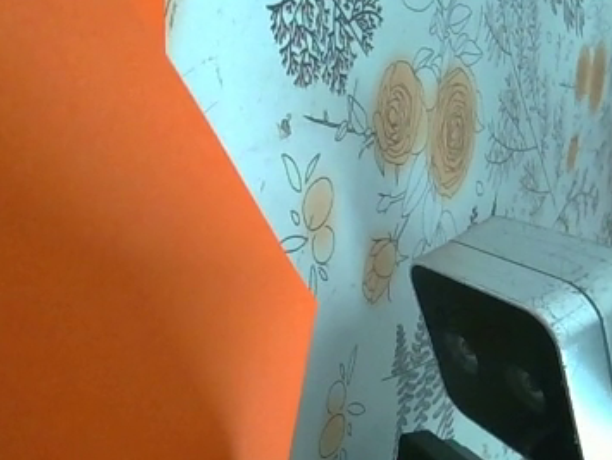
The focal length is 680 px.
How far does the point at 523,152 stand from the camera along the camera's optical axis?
0.933 feet

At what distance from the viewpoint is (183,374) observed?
92 millimetres

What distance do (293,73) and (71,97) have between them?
0.062 metres

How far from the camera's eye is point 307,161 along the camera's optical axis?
0.142m

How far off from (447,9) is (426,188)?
5.0cm

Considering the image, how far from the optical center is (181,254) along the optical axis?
0.094 m

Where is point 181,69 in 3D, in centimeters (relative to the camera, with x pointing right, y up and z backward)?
(-2.0, 2.5, -10.6)

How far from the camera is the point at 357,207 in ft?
0.542

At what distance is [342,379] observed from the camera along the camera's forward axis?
171 millimetres

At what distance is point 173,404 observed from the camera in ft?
0.298

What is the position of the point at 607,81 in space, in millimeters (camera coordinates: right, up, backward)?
(171, 84, -414)

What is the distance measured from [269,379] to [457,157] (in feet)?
0.429

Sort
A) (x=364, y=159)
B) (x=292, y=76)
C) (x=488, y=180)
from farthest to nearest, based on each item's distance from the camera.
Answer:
1. (x=488, y=180)
2. (x=364, y=159)
3. (x=292, y=76)

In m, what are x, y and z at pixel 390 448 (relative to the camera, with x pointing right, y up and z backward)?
(0.025, -0.066, -0.206)

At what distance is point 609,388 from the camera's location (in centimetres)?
12.0

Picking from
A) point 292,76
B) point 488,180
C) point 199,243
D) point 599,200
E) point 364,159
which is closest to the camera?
point 199,243

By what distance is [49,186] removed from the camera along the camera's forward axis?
7.8cm

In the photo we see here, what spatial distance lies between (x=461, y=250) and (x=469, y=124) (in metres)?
0.094

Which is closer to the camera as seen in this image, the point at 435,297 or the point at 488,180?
the point at 435,297

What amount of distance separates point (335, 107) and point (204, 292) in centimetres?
6.7

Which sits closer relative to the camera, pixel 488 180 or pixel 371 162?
pixel 371 162

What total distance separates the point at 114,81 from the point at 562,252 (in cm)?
8.6

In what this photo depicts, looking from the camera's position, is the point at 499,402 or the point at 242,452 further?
the point at 499,402
